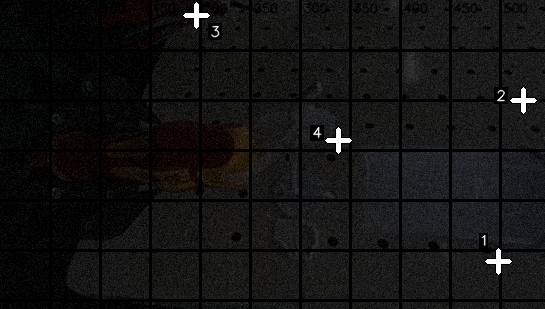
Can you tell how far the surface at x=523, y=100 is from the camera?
~22.4cm
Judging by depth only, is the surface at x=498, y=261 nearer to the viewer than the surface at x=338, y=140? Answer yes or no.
Yes
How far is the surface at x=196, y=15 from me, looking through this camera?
~21.4cm
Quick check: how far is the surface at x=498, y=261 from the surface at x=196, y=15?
~24.7cm
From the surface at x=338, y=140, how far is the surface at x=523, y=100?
~14.9cm
